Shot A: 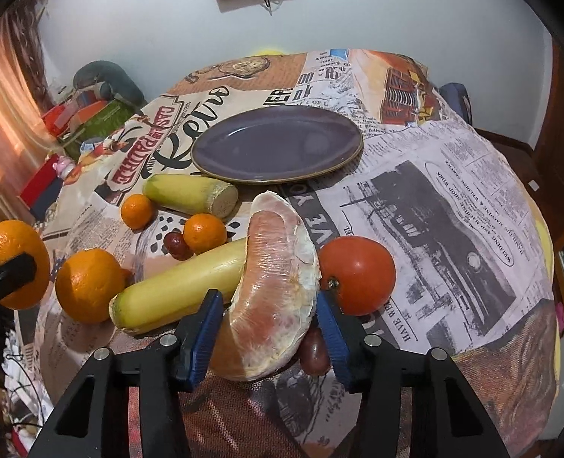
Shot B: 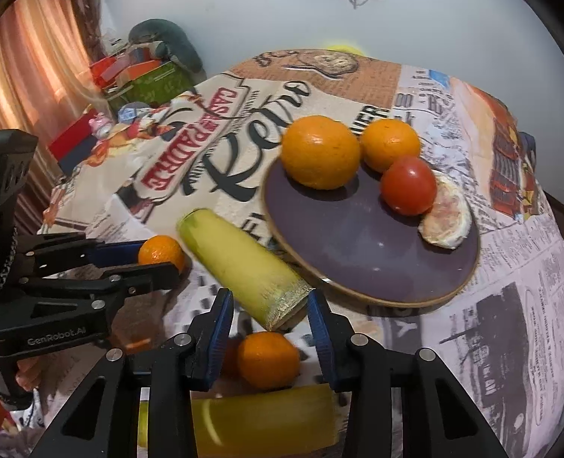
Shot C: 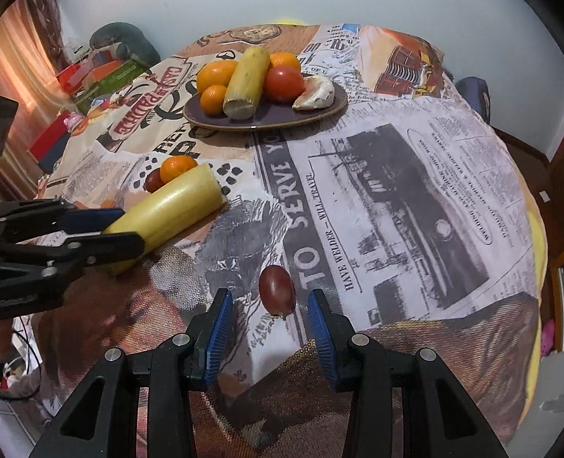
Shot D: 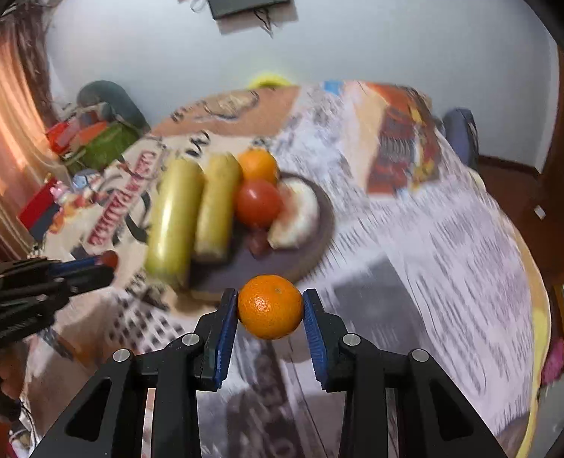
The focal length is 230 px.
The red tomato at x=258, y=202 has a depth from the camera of twenty-one centimetres.
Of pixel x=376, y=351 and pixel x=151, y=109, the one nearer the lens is pixel x=376, y=351.
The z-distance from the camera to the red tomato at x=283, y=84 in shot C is twenty-three centimetres.
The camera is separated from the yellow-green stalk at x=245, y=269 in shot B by thirteen centimetres.
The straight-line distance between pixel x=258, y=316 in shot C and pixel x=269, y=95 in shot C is twenty-four centimetres.
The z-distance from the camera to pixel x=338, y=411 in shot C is nine centimetres.
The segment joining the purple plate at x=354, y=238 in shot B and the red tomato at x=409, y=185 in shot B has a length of six centimetres.
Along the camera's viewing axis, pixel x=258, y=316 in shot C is twelve centimetres out.
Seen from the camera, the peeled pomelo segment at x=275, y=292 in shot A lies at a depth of eleven centimetres.
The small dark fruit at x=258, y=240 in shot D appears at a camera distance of twenty-one centimetres.
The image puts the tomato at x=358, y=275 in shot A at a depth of eleven centimetres.
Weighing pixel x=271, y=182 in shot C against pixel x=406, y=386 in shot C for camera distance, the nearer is pixel x=406, y=386 in shot C.
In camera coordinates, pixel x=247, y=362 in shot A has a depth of ten centimetres.
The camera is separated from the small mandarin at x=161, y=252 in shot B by fifteen centimetres.
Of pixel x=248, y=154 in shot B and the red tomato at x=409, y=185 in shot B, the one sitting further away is pixel x=248, y=154 in shot B.
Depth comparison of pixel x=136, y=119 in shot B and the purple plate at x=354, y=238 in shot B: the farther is pixel x=136, y=119 in shot B.
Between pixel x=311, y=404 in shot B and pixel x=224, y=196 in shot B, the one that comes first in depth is pixel x=311, y=404 in shot B.
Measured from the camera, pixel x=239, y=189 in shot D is twenty-two centimetres away.
